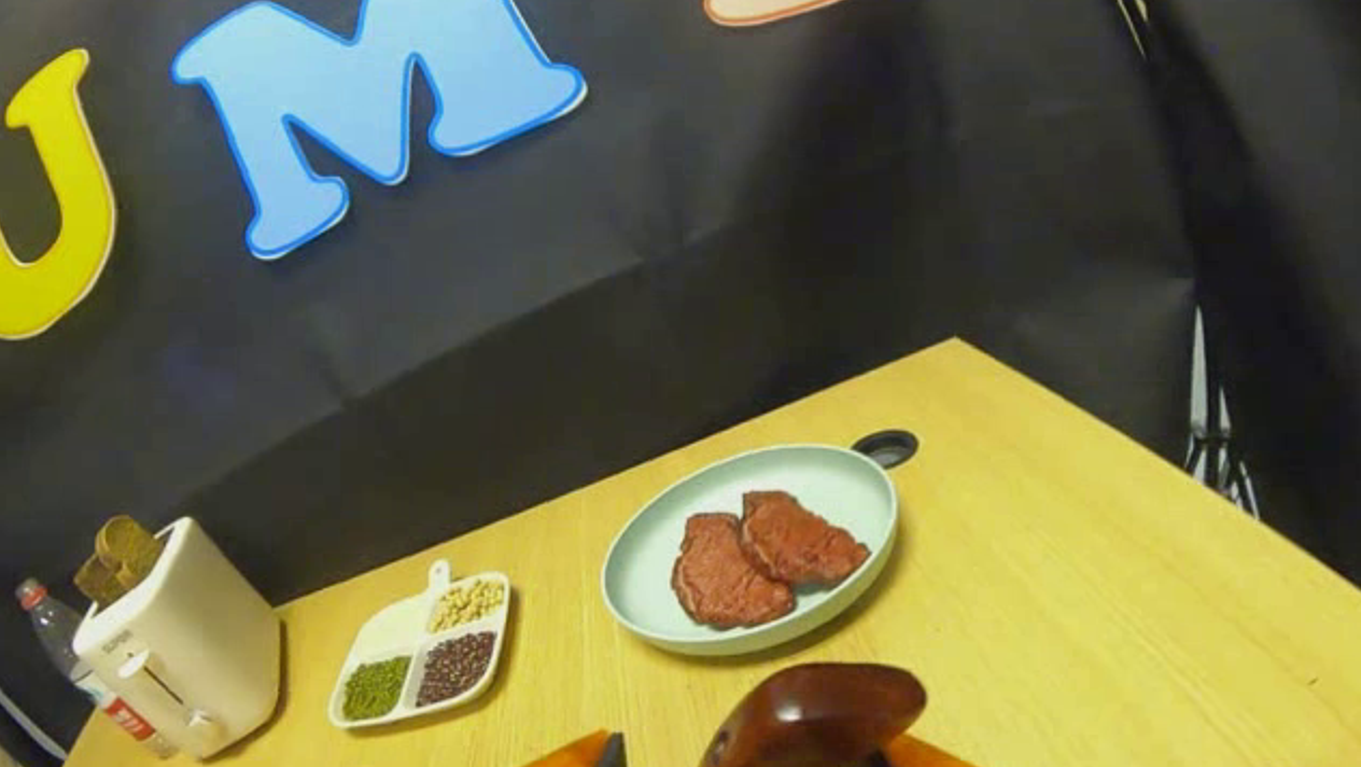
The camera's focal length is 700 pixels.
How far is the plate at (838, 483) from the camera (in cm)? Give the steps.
Physical span ≈ 19.5 cm
Opposite edges: (611, 610), (895, 492)
Span in pixels = √((895 − 611)² + (610 − 492)²) = 308 px
Distance = focal length × physical span / span in pixels = 700 × 19.5 / 308 = 44.3 cm
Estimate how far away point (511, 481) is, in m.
0.638
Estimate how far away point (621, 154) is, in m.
0.541
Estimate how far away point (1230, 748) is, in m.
0.191
